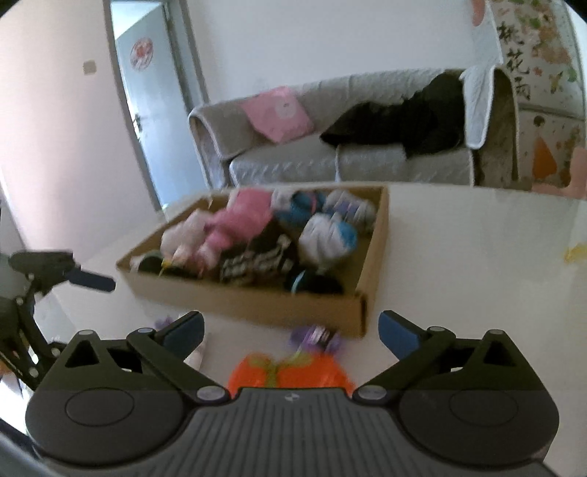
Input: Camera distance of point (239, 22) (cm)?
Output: It's about 140.8 cm away.
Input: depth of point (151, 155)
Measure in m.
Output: It's roughly 2.178 m from the lens.
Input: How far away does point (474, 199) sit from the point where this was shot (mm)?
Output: Maybe 362 mm.
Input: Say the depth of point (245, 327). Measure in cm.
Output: About 24.4 cm.
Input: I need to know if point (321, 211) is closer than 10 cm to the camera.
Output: no
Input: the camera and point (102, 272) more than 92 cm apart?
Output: no
